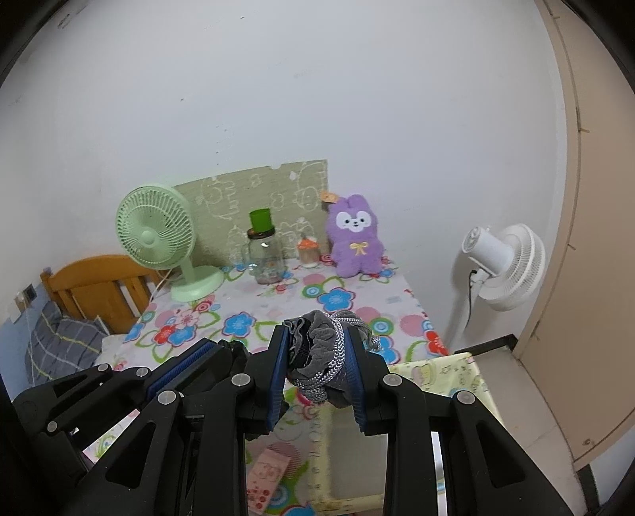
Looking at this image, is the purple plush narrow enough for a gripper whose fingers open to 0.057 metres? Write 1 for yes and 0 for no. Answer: 0
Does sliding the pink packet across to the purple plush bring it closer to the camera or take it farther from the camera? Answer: farther
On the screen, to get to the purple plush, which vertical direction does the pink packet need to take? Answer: up
